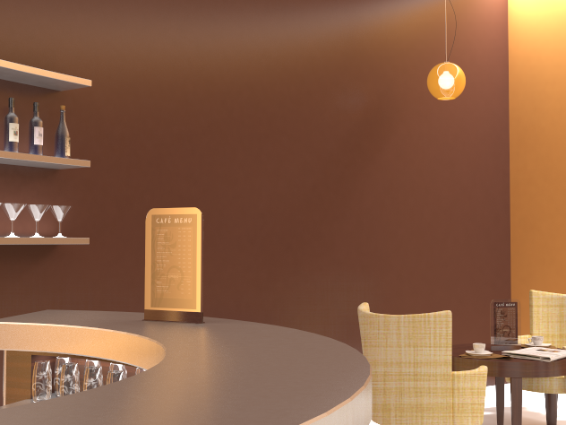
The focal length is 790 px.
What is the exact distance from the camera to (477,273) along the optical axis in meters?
7.04

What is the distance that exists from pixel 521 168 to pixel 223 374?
19.4ft

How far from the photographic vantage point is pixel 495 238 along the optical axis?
23.5 feet

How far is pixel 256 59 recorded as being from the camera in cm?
573

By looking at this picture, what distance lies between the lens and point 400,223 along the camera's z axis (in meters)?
6.57

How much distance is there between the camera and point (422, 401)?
4.34 meters

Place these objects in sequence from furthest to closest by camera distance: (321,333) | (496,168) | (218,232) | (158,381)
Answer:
(496,168) > (321,333) > (218,232) > (158,381)

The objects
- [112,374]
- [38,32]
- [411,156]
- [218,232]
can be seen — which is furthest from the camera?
[411,156]

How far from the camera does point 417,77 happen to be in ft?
22.1

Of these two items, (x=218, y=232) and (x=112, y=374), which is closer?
(x=112, y=374)

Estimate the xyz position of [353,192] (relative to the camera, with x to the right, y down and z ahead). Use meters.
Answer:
(0.56, -0.16, 6.29)

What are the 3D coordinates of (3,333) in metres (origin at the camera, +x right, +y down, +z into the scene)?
(-1.01, 0.44, 2.89)

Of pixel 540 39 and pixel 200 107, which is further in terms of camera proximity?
pixel 540 39

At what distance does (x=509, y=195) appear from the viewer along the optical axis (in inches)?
286

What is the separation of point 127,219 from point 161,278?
205 cm

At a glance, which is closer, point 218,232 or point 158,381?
point 158,381

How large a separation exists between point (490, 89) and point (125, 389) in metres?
6.20

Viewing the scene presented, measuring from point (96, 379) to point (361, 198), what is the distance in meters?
3.93

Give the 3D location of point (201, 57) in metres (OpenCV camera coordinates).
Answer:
(-0.55, -1.05, 5.39)

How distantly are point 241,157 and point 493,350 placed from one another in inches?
84.9

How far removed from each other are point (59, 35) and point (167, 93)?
853 millimetres

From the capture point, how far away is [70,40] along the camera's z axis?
181 inches

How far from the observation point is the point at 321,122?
6.12 m
